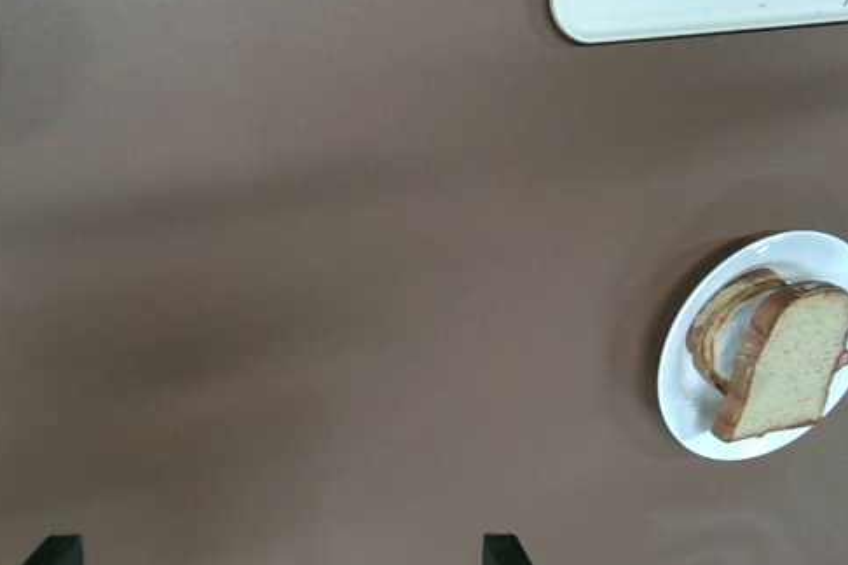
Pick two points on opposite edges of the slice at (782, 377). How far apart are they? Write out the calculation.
Real span ≈ 14.0 cm
Endpoints: (764, 433), (815, 280)
Span in the image = sqrt((815 - 764)^2 + (433 - 280)^2) = 161 px
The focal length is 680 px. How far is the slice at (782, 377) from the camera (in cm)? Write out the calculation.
Distance = focal length * real span / span in the image = 680 * 14.0 / 161 = 59.1 cm
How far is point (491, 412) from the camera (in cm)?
59.1
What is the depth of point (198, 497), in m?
0.554
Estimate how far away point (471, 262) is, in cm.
53.8
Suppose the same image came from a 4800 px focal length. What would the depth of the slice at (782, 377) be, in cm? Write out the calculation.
Distance = focal length * real span / span in the image = 4800 * 14.0 / 161 = 417.4 cm
